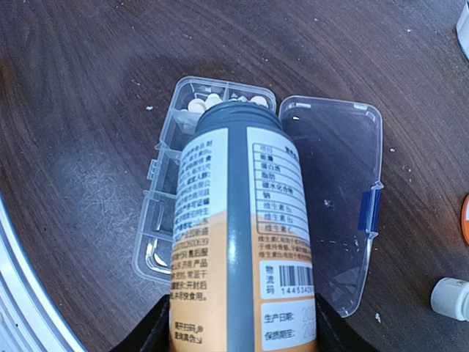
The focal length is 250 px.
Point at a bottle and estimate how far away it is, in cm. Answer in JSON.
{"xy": [242, 296], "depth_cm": 6.0}
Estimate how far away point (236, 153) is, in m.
0.08
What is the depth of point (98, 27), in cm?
18.1
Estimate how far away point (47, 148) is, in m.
0.16
